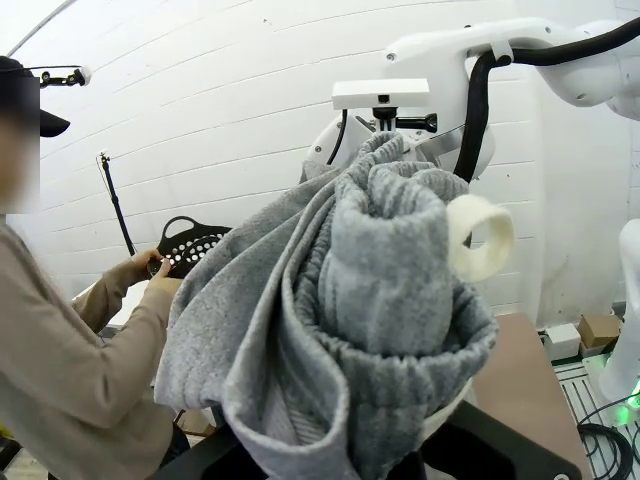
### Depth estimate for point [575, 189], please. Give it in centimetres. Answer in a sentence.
That's 141 cm.

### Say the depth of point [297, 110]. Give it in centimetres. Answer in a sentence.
I'd estimate 157 cm.

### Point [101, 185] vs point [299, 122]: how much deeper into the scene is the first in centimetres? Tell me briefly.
Close to 32 cm.

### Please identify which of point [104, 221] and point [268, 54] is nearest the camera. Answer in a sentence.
Point [268, 54] sits closer.

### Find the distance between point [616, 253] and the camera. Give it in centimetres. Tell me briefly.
Somewhere near 146 cm.

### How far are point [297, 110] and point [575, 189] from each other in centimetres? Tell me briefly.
Approximately 138 cm.

